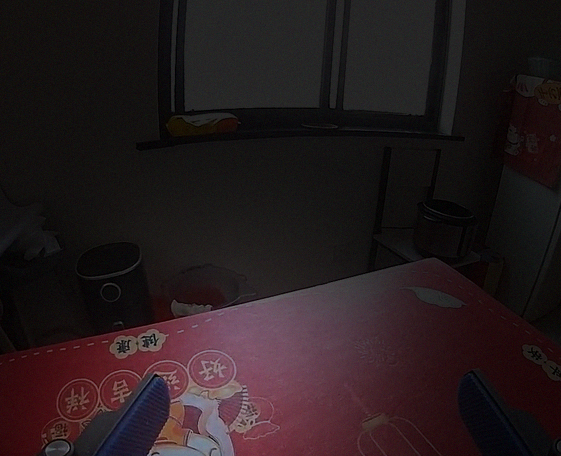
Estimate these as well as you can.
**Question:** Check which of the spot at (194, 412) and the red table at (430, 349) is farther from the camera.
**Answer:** red table at (430, 349)

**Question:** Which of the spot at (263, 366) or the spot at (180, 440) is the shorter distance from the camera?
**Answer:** spot at (180, 440)

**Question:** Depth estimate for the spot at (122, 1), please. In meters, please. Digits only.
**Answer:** 0.924

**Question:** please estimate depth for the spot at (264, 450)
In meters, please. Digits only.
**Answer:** 0.373

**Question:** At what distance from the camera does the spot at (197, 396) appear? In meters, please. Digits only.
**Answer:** 0.451

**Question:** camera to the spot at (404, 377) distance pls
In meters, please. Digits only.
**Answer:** 0.483

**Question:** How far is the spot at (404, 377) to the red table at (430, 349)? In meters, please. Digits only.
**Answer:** 0.087

